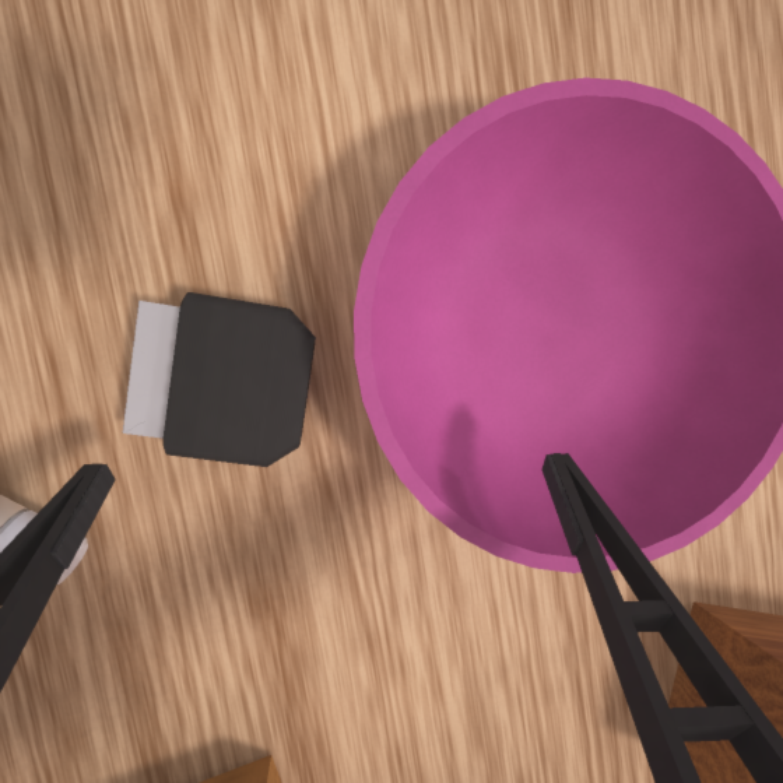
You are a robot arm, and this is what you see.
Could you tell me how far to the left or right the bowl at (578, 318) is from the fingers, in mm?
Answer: Estimate: 56 mm right.
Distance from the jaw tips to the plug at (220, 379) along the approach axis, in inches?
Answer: The plug at (220, 379) is 0.7 in ahead.
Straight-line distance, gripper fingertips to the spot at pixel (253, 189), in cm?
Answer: It measures 6.3 cm.
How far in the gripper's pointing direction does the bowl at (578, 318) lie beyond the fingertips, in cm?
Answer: 3.5 cm ahead.
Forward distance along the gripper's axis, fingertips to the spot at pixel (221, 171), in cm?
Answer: Roughly 5.1 cm.
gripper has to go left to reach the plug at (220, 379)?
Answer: yes
